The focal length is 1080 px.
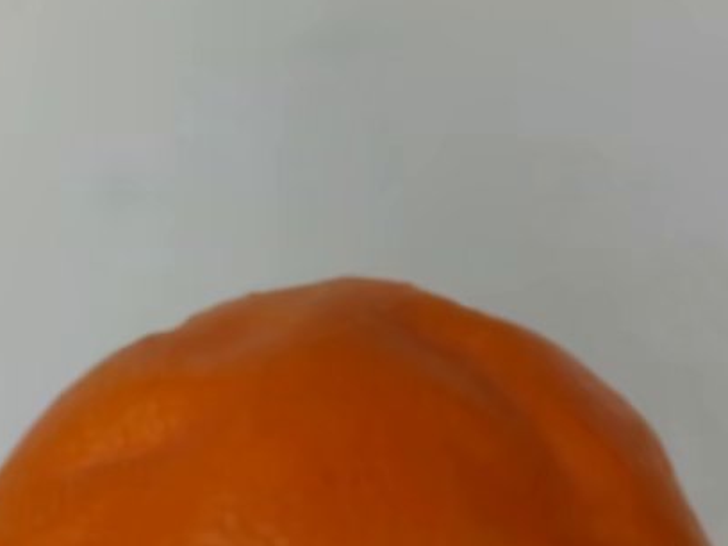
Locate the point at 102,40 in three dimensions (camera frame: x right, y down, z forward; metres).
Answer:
(-0.054, -0.048, 0.225)

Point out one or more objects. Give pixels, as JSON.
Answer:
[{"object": "orange", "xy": [325, 530]}]

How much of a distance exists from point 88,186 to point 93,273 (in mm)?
19

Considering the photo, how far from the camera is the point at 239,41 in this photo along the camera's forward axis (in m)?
0.228

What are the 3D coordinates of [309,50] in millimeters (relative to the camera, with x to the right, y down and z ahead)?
(-11, -46, 230)

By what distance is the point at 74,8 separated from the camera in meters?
0.224

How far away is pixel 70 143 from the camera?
0.749 feet

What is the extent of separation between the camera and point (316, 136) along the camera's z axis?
9.17 inches

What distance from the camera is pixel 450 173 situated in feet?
0.778

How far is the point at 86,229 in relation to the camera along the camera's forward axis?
9.13 inches

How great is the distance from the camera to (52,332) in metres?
0.235

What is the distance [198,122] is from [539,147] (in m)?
0.073

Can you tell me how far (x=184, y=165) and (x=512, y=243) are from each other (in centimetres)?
7.3

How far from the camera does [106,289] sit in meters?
0.235

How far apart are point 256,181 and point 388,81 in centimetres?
3.5
